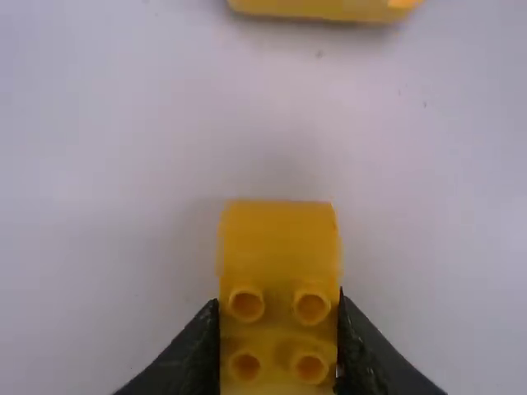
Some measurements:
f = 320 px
Prompt: For alignment with the yellow block at (x=280, y=321), what lateral step should the arm take in cm?
Response: Right by 0.2cm.

Prompt: Let me know the depth of the yellow block at (x=280, y=321).
(A) 13.7cm (B) 4.8cm (C) 8.1cm
Response: C

